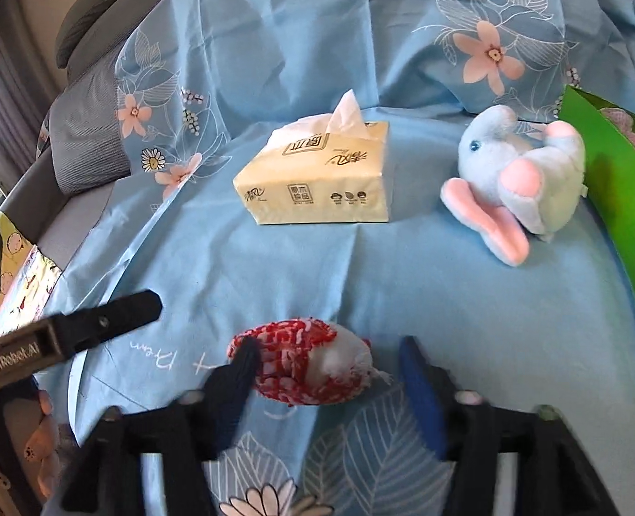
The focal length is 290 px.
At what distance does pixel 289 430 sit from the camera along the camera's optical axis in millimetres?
137

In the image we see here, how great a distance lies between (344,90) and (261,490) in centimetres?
41.3

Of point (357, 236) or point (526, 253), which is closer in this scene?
point (526, 253)

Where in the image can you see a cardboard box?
(634, 224)

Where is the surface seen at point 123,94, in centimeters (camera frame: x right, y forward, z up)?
(-37.9, 39.3, 31.9)

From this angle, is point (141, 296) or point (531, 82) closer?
point (141, 296)

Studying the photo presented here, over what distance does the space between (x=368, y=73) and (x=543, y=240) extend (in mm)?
277

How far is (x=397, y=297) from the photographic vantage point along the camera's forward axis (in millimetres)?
170

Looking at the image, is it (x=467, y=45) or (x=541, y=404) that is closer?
(x=541, y=404)

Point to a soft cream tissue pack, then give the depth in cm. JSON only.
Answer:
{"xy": [317, 184], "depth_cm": 20.1}

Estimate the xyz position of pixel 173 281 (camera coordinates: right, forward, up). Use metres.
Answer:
(-0.138, 0.250, -0.021)

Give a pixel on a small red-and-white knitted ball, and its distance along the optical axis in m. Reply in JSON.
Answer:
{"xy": [303, 368], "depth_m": 0.115}

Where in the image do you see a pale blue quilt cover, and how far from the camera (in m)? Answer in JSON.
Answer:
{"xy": [284, 267], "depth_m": 0.215}

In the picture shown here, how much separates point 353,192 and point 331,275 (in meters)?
0.06

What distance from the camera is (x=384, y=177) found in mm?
187

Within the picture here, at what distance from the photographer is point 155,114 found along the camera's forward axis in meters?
0.42

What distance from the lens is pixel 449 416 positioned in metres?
0.07

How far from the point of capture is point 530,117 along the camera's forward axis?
10.26 inches

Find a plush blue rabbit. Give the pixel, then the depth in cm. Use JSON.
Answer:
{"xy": [523, 184], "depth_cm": 12.4}

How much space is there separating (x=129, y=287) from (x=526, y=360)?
356 millimetres

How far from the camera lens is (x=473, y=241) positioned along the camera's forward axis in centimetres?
17.8

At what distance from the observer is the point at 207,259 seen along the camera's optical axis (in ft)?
0.83
